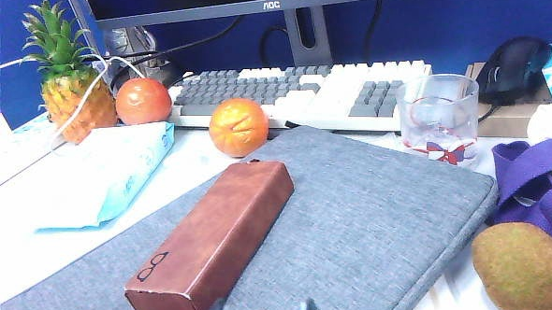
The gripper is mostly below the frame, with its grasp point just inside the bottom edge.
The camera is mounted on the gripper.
Q1. After going 10 cm forward, am I still short of the large grey fabric laptop sleeve? (Y/N)
A1. Y.

Q2. Check: the large grey fabric laptop sleeve lies to the left of the end effector? (Y/N)
A2. N.

